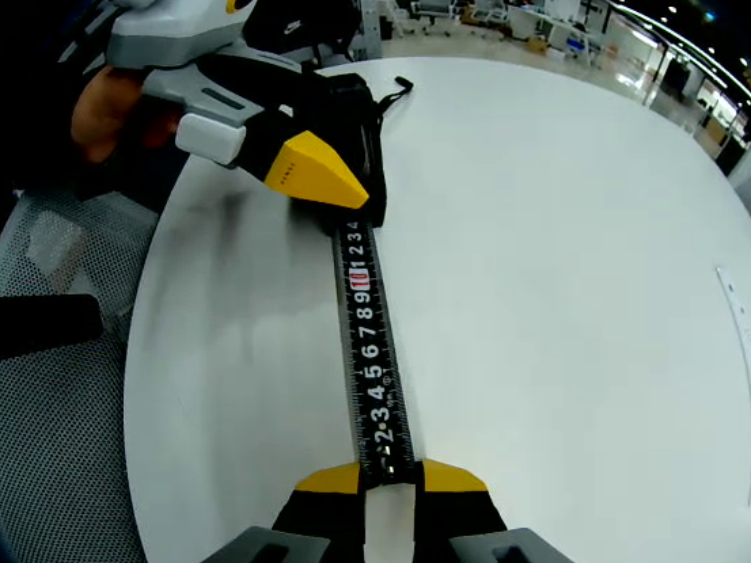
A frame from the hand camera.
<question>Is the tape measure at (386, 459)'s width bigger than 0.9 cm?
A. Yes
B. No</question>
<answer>A</answer>
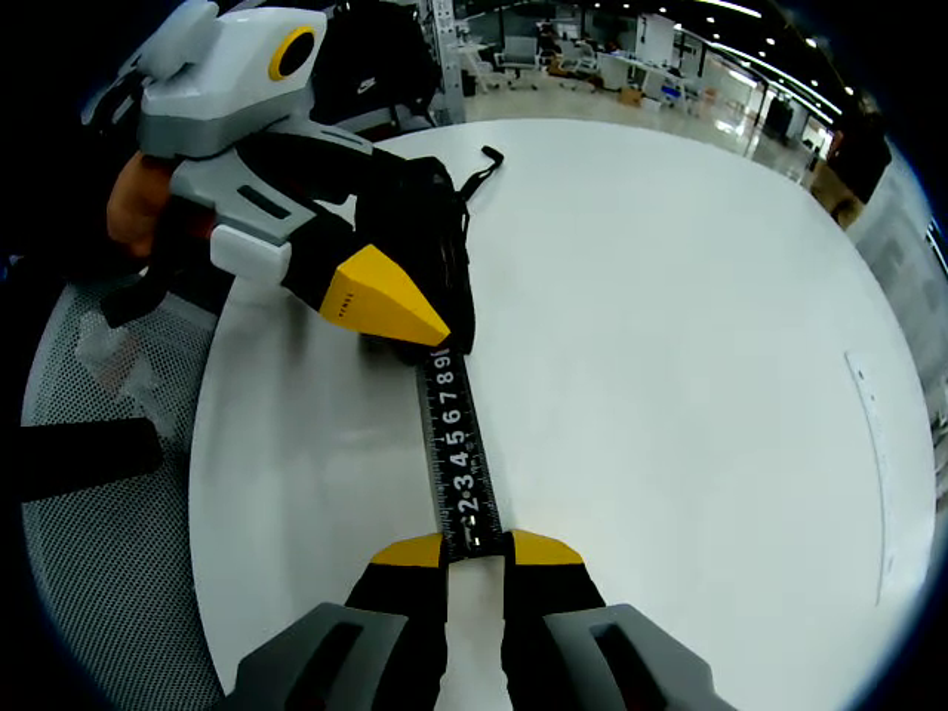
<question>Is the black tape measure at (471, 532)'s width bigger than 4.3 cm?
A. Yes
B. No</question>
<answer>B</answer>
